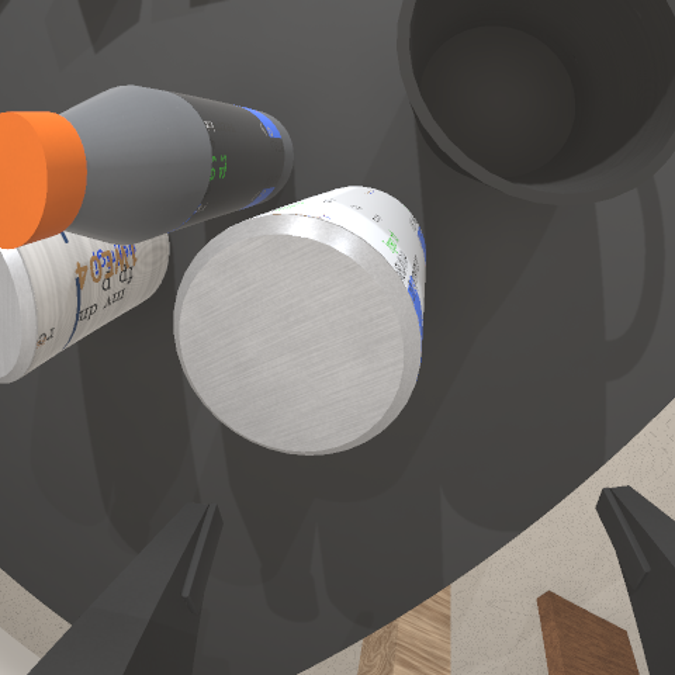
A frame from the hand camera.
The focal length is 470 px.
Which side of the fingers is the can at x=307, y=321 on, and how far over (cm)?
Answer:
Left by 2.6 cm
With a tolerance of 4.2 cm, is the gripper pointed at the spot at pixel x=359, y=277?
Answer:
No
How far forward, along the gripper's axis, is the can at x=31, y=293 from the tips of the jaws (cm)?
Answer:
4.4 cm
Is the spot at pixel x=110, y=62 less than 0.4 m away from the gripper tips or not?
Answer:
Yes
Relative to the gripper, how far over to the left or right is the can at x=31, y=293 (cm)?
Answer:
Left by 13.0 cm
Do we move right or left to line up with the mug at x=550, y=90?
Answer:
Right
